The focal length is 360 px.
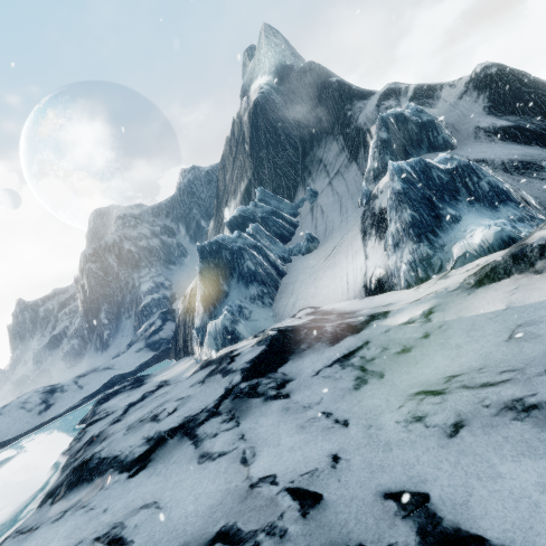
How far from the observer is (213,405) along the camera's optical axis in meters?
10.0

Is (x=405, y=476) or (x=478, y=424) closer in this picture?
(x=405, y=476)

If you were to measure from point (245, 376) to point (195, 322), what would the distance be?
51.5 ft

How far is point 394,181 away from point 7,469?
27.0m

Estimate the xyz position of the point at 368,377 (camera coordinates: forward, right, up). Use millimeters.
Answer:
(8481, 2262, -2519)

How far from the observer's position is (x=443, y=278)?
46.0 ft

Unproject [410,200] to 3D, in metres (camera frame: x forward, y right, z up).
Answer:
(18.90, 6.87, 3.55)

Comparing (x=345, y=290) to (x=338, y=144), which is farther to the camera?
(x=338, y=144)

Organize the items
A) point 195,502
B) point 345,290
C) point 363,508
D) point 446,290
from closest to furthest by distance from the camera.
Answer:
point 363,508 → point 195,502 → point 446,290 → point 345,290

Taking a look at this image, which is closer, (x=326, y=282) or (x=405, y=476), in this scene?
(x=405, y=476)

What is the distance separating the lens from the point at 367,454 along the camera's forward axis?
5561 mm

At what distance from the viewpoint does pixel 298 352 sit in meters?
11.6

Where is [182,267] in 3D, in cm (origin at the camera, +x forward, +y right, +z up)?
(6655, -1700, 74)

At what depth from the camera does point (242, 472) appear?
21.2 ft

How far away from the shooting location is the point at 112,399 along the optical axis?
21445mm

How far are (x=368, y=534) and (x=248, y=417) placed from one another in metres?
5.20

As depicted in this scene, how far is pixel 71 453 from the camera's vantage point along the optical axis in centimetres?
1479

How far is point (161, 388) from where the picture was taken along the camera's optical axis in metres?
19.3

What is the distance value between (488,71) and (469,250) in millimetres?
21633

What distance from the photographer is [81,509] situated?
7.90m

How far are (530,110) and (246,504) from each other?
30530 mm

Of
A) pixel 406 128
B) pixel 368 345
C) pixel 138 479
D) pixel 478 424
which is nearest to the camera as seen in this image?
pixel 478 424

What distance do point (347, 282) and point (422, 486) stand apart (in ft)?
52.7
